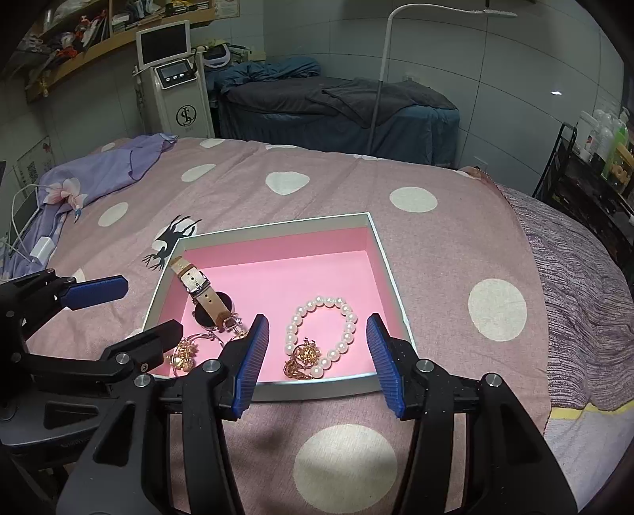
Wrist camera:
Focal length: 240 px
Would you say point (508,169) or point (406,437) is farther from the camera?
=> point (508,169)
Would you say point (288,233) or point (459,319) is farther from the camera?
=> point (288,233)
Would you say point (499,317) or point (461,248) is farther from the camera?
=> point (461,248)
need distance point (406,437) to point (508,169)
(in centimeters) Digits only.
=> 128.3
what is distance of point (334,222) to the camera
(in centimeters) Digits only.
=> 22.8
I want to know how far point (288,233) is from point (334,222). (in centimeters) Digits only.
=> 4.6
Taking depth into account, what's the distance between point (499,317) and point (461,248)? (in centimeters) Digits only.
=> 9.3
